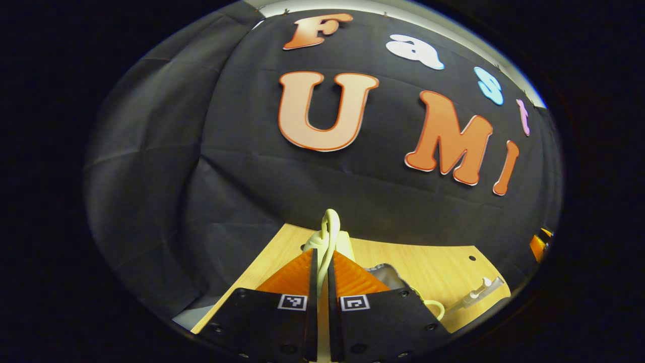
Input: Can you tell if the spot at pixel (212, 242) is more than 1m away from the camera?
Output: no
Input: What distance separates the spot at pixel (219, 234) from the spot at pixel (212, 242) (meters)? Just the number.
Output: 0.053
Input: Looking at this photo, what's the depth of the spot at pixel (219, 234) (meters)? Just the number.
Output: 0.459
